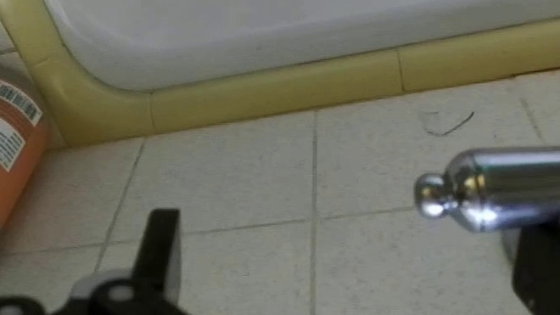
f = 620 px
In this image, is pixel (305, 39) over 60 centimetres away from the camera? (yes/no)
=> no
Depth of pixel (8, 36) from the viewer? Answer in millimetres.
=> 349 millimetres, roughly.
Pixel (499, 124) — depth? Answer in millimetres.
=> Its depth is about 326 millimetres.
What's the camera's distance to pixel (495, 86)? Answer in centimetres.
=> I'd say 35.1 centimetres.
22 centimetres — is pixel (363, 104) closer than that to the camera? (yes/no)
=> no
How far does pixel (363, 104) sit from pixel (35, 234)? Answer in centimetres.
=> Straight line: 20.0 centimetres.
